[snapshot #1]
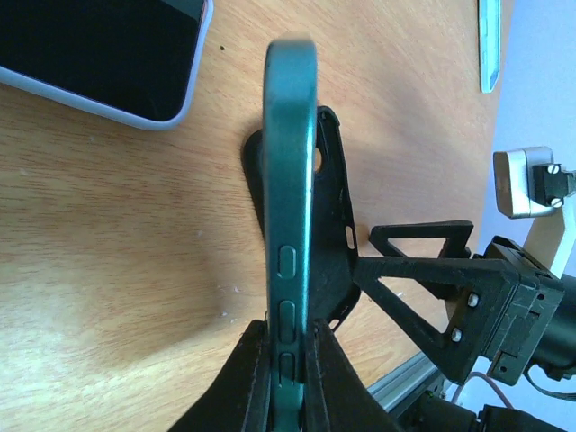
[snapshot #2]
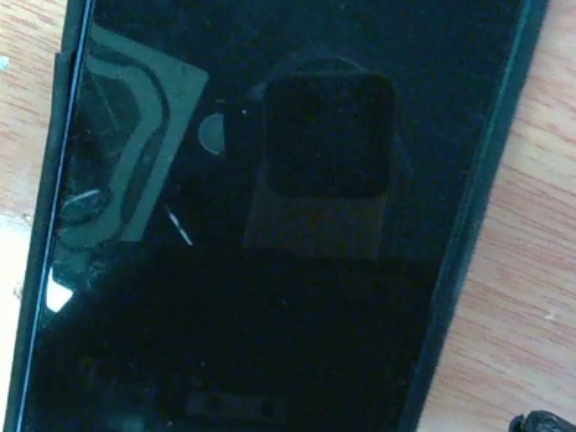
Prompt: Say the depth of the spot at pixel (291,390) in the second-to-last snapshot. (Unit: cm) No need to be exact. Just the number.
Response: 8

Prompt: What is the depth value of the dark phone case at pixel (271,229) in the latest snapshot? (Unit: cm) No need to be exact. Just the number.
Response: 10

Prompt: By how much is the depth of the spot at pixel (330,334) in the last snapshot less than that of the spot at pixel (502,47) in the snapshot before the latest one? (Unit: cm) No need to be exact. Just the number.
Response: 52

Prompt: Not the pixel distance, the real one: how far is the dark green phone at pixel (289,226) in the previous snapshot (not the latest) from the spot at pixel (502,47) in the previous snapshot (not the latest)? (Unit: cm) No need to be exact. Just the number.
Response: 75

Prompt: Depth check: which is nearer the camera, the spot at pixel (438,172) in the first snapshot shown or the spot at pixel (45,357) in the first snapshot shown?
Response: spot at pixel (45,357) in the first snapshot shown

